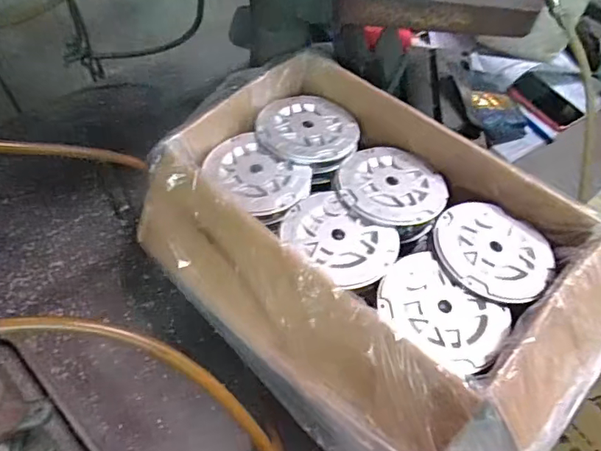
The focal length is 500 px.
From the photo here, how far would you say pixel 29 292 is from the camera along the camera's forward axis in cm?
71.3

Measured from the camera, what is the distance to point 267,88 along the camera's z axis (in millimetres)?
681

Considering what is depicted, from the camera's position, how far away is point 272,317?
52.5 cm

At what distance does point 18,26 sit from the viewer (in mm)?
981

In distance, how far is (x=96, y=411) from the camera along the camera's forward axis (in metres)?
0.62

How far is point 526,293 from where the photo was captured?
1.754ft

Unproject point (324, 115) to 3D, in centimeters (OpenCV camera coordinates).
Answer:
(3.3, -15.4, 69.3)

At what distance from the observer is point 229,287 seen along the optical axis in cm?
55.1

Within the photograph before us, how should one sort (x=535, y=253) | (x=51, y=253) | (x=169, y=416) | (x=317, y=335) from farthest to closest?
(x=51, y=253) > (x=169, y=416) > (x=535, y=253) > (x=317, y=335)

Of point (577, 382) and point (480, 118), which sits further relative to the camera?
point (480, 118)

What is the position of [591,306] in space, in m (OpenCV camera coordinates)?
(0.308, 0.086, 0.525)

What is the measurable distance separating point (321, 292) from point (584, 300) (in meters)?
0.27

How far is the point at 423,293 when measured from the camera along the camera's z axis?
1.758ft

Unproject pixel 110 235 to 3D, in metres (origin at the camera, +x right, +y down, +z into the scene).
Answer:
(-0.293, 0.015, 0.766)

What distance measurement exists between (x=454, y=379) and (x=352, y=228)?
0.707ft

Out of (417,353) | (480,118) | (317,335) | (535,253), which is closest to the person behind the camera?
(417,353)

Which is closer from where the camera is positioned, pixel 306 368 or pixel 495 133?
pixel 306 368

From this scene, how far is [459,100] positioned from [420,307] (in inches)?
17.90

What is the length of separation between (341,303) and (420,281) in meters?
0.11

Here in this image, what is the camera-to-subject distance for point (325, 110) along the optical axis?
0.70 meters

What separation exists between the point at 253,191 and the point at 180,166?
93mm

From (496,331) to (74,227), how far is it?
24.60 inches

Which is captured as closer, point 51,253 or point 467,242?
point 467,242
